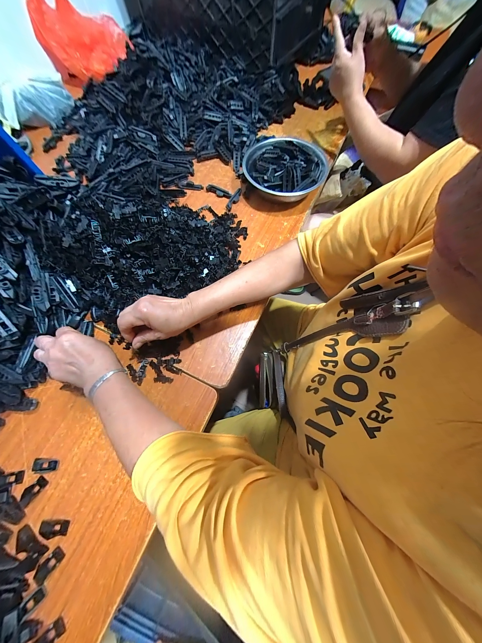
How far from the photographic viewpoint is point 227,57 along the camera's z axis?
29.39 inches

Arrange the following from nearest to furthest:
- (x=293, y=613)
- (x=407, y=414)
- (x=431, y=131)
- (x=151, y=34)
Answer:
1. (x=293, y=613)
2. (x=407, y=414)
3. (x=431, y=131)
4. (x=151, y=34)

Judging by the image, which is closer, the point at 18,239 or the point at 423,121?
the point at 18,239

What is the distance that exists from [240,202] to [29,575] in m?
0.787

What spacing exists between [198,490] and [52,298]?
0.413 metres

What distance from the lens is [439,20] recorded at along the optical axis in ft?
4.267

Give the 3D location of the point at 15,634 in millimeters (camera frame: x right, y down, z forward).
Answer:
(-295, 409, 267)

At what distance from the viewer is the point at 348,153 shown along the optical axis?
0.690 m

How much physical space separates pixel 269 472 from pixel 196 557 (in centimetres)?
8.3

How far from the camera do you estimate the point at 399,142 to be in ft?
1.465

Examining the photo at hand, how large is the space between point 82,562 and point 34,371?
30.7cm

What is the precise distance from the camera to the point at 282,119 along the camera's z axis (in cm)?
66.7

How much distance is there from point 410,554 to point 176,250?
1.474 feet

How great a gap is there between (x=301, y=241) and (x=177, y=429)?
1.087 feet

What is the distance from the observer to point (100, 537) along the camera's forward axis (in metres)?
0.309

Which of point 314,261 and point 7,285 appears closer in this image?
point 314,261

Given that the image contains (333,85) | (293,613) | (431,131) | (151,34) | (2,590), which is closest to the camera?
(293,613)

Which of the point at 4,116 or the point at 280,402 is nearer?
the point at 280,402

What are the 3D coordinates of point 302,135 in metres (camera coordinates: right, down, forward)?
(0.197, -0.592, 0.650)

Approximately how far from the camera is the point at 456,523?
0.103m

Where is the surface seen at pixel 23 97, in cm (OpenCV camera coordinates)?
(-64.3, -65.9, 60.1)

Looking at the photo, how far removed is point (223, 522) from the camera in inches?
6.33

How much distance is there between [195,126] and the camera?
60.6cm
